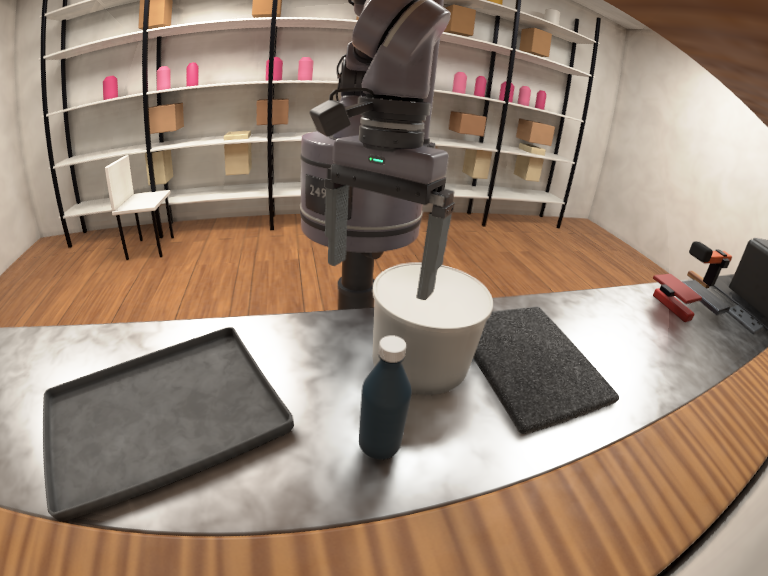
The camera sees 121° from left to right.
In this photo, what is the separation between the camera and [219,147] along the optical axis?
10.927ft

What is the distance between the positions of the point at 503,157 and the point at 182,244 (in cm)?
380.3

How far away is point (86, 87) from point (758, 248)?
5.422 metres

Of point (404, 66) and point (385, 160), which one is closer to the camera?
point (404, 66)

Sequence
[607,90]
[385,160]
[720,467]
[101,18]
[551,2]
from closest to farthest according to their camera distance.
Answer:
[385,160] < [720,467] < [101,18] < [551,2] < [607,90]

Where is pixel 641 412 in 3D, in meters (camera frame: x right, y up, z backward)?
(0.567, -0.274, -0.628)

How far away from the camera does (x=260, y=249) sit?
10.293 ft

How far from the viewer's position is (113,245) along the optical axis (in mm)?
3015

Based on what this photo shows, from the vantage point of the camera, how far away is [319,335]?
2.591ft

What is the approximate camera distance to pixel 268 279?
271.4 centimetres

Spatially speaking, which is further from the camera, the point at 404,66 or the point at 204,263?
the point at 204,263

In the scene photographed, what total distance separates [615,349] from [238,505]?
3.024ft

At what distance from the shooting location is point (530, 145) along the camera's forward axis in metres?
3.958

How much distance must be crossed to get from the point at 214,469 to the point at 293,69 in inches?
144.38

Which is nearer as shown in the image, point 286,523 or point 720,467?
point 286,523

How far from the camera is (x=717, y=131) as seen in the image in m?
2.627

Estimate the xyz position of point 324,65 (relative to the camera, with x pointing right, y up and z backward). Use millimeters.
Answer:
(-601, 2246, -3165)

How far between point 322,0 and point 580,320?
12.018 feet

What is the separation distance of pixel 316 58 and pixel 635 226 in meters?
4.521

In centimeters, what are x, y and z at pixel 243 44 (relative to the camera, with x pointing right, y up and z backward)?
(-138.2, 239.5, -283.3)

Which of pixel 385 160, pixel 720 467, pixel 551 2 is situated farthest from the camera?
pixel 551 2

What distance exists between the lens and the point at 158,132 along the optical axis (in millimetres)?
2753

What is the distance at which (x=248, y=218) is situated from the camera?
147.86 inches
